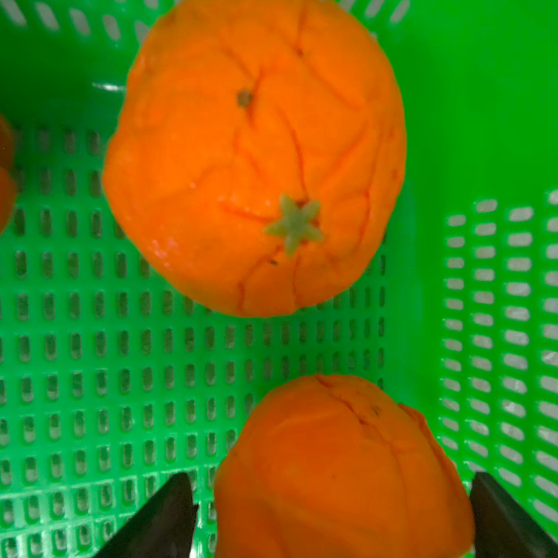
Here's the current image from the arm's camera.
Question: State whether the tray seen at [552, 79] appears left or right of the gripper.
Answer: The tray? right.

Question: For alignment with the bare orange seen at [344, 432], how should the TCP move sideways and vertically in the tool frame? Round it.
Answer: 0.00 m to the right and 0.02 m up.

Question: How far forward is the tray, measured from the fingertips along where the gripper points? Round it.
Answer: 0.04 m from the fingertips.

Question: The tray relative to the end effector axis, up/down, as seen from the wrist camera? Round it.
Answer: 0.09 m up in the tool frame.

